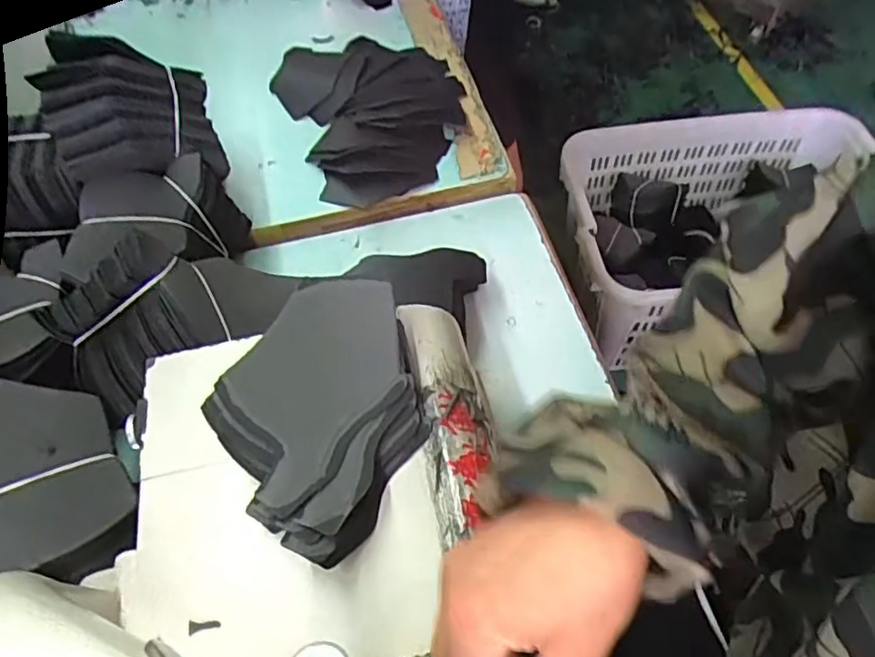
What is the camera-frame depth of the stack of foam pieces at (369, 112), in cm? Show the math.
Edges: (269, 89), (464, 89)
Physical size across the view ~ 24.7 cm
Size in pixels = 464 - 269 = 195 px
Focal length ~ 620 px
Depth = focal length * physical size / size in pixels = 620 * 24.7 / 195 = 78.5 cm
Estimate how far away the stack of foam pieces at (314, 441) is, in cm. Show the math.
Edges: (402, 333), (247, 510)
Physical size across the view ~ 14.6 cm
Size in pixels = sqrt((402 - 247)**2 + (510 - 333)**2) = 235 px
Depth = focal length * physical size / size in pixels = 620 * 14.6 / 235 = 38.5 cm
